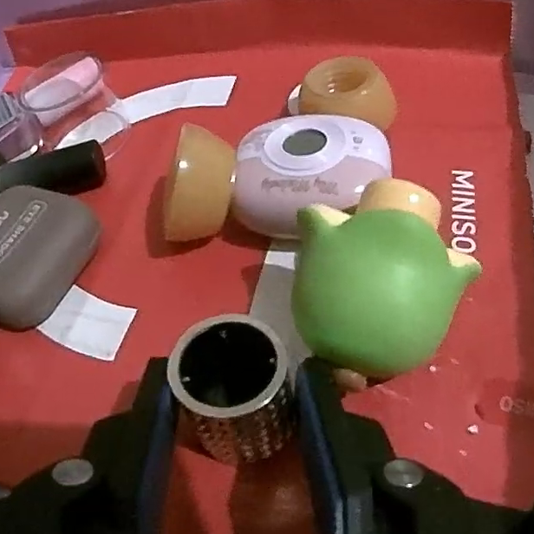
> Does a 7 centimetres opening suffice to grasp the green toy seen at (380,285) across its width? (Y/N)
Y
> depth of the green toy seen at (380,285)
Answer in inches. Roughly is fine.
4
